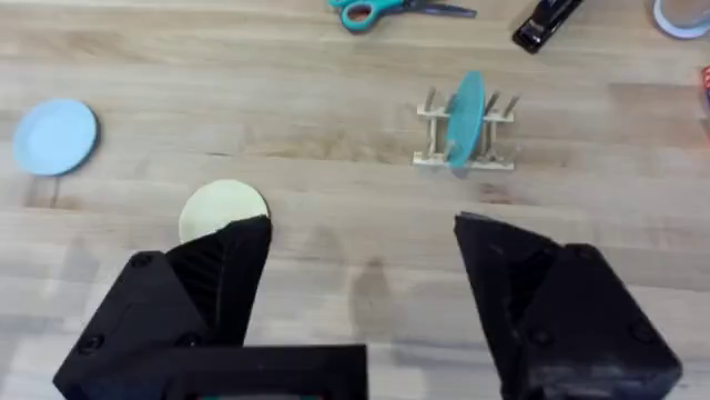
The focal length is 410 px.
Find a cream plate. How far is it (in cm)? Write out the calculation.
Pixel: (216, 206)
Opposite edges: (179, 218), (259, 193)
Size in pixels = sqrt((259 - 179)**2 + (218 - 193)**2) = 84 px
Physical size ~ 10.8 cm
Depth = focal length * physical size / size in pixels = 410 * 10.8 / 84 = 52.7 cm
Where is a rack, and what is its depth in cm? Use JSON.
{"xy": [433, 137], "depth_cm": 53.2}
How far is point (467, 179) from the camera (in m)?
0.526
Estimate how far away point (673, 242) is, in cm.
49.5
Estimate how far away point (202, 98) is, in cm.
57.3
